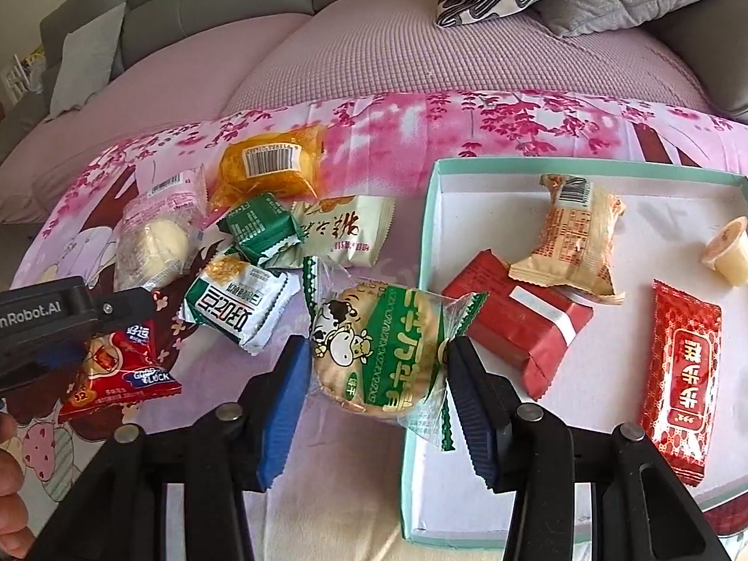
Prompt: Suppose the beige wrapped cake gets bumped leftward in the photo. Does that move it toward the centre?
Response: yes

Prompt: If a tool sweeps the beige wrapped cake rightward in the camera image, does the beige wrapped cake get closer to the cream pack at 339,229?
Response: no

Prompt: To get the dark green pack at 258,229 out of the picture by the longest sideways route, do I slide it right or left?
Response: right

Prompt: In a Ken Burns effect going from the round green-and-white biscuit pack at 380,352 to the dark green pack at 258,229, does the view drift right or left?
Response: left

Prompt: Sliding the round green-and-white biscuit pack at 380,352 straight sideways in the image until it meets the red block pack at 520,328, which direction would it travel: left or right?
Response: right

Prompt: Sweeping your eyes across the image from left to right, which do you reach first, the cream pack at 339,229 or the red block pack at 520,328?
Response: the cream pack

